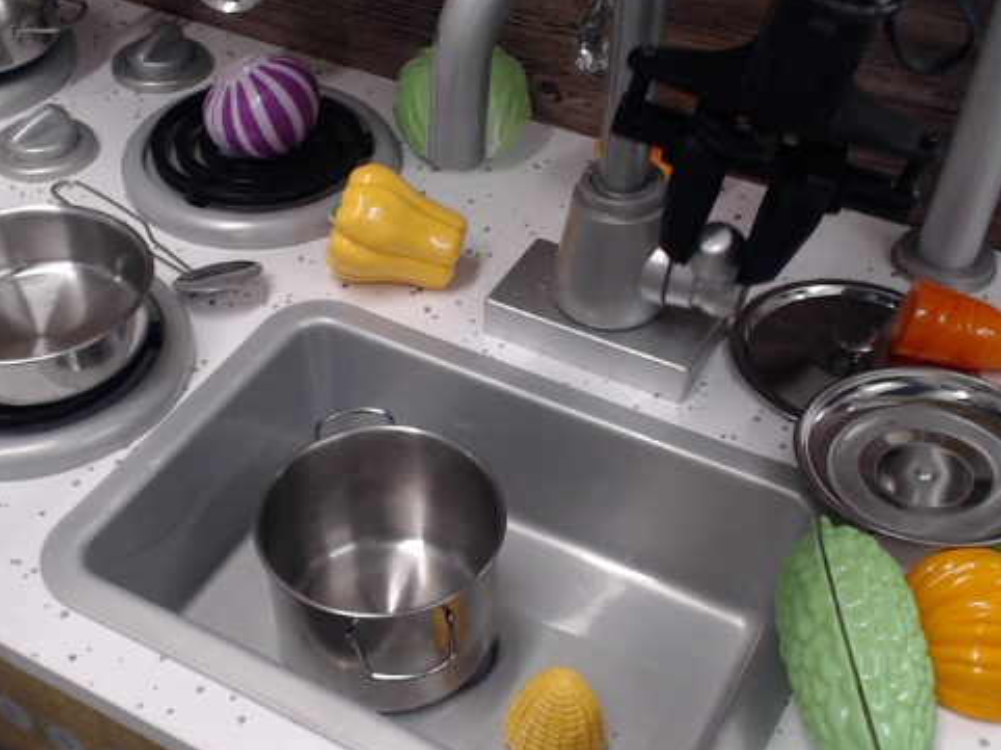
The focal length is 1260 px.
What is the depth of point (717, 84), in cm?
39.8
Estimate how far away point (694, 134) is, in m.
0.405
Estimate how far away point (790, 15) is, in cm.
36.7
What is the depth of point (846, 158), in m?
0.401
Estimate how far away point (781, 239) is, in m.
0.420
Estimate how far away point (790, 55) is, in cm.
37.5
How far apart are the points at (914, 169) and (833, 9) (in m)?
0.071
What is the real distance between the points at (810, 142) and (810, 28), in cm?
5.6
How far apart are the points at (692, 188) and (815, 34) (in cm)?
6.4
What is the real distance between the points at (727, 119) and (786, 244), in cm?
4.6
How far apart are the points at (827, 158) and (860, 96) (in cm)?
2.4
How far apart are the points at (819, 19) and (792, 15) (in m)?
0.008
